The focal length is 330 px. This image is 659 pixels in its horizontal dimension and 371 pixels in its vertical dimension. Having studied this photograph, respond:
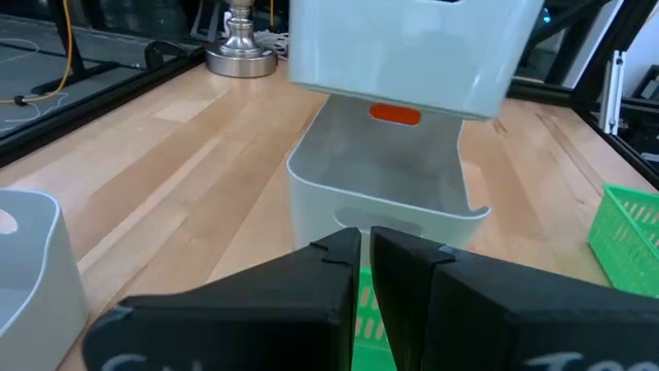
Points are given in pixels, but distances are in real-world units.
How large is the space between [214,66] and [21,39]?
3.46 metres

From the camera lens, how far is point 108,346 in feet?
0.12

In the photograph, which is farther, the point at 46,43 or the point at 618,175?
the point at 46,43

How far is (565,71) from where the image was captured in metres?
0.73

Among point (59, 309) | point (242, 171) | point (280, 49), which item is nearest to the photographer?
point (59, 309)

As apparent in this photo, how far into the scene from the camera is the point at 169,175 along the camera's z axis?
0.34 metres

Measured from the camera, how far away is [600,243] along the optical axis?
0.979 ft

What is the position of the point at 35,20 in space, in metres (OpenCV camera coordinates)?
(-2.515, -1.430, 2.802)

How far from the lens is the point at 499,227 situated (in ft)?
1.08

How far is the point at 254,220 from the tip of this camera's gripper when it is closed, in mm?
205

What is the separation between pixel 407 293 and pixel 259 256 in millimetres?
209

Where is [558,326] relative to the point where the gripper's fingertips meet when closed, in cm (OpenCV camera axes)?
(1.4, -0.5, -7.5)

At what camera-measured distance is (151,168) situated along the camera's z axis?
0.34 metres

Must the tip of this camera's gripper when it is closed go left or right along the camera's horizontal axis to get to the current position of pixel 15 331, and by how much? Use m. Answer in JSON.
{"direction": "left", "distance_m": 0.151}

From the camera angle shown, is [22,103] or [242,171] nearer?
[242,171]

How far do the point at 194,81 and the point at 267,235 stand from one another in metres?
0.39

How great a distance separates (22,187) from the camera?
296mm

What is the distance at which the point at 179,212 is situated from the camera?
11.60 inches

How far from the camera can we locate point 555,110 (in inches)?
25.32

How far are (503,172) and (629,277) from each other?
188mm

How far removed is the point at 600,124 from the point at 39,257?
776 millimetres

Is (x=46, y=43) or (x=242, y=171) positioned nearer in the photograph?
(x=242, y=171)

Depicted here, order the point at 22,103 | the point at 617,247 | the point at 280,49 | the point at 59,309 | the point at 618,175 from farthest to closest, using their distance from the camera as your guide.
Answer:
the point at 22,103 > the point at 280,49 > the point at 618,175 > the point at 617,247 > the point at 59,309

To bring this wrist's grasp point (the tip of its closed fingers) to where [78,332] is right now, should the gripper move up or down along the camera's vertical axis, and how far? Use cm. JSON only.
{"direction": "down", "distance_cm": 6.7}

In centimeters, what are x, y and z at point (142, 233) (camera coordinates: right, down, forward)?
(-15.4, 3.6, 26.9)

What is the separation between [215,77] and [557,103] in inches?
26.08

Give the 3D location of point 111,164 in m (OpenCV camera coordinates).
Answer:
(-0.227, -0.025, 0.340)
